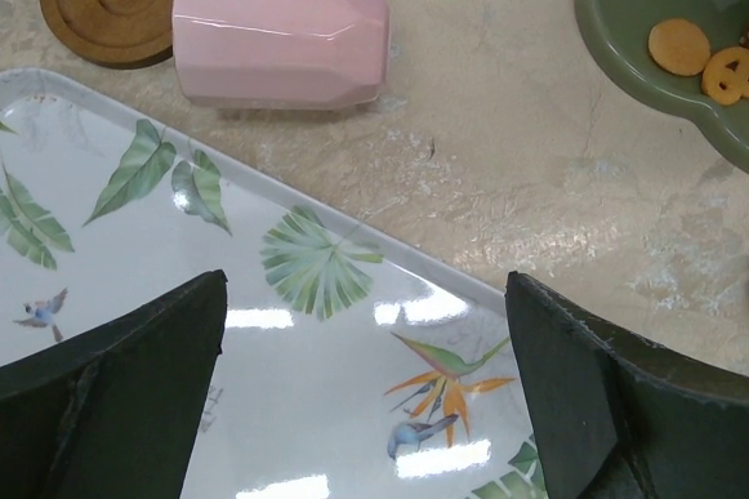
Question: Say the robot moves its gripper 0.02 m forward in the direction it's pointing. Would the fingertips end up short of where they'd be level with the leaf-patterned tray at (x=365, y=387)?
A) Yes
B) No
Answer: A

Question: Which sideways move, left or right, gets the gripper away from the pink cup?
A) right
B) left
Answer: A

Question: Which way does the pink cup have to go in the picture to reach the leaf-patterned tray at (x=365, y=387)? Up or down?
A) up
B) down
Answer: B

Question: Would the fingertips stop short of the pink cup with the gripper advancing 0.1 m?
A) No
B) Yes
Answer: B

